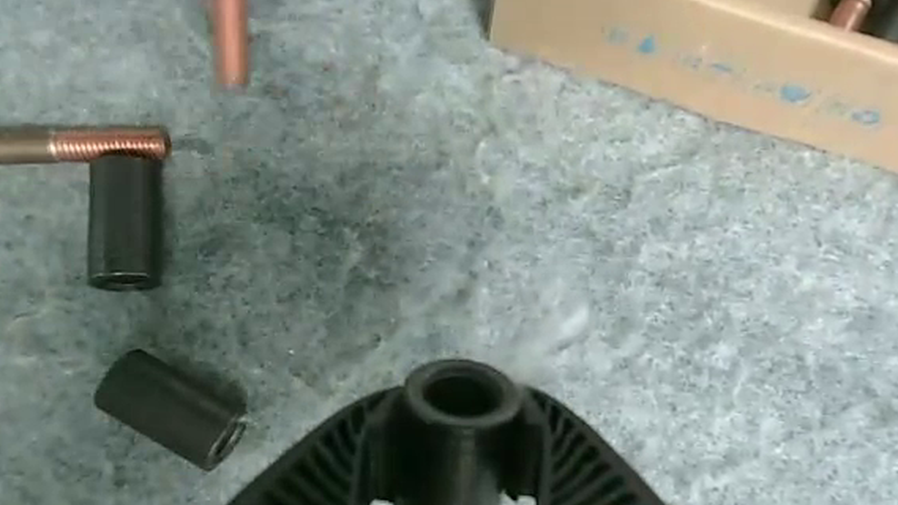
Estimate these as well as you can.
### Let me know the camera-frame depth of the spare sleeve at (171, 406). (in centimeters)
It's 18.2 cm away.

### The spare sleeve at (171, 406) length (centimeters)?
Probably 3.7 cm.

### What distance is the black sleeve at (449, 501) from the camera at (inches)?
Roughly 4.6 in.

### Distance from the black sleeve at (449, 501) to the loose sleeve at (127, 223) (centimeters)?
Around 13.0 cm.

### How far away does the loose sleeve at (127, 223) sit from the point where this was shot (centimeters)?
I'd say 19.2 cm.

